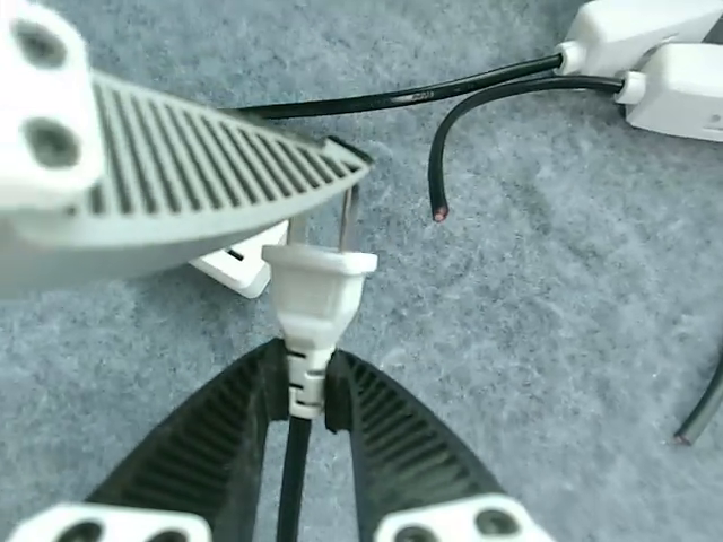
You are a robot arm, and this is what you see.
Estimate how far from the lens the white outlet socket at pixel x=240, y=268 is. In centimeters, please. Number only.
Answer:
17.1
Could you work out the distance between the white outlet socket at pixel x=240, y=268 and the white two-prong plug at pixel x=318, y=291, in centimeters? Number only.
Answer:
6.3
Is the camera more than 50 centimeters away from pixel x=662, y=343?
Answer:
no
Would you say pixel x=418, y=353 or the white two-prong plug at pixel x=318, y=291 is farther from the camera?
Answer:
pixel x=418, y=353
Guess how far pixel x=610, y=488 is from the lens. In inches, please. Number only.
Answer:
7.0
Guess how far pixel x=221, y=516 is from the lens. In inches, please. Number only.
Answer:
3.1
